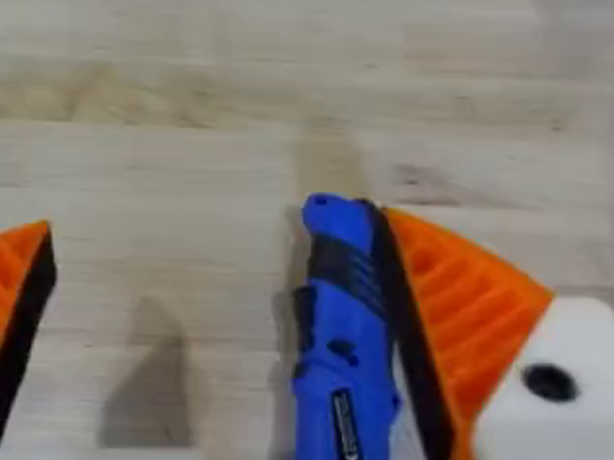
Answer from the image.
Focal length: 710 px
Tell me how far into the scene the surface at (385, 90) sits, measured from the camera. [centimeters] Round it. 47 cm.
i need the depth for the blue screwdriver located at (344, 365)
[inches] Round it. 14 in.
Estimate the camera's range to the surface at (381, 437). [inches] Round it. 14 in.
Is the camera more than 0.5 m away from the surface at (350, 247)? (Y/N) N.
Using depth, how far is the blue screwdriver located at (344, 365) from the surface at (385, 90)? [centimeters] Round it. 19 cm.
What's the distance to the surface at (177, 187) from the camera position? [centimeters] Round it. 42 cm.
